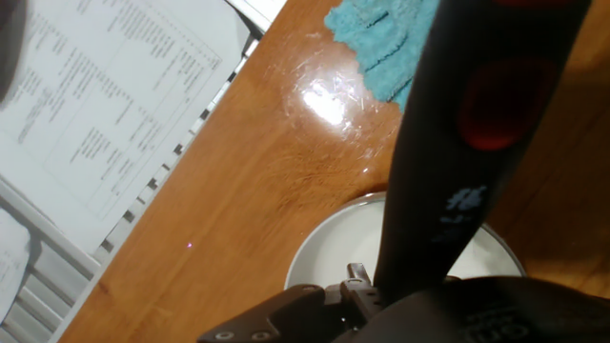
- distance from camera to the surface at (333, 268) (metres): 0.39
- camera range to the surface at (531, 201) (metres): 0.36
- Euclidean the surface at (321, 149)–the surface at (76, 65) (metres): 0.26
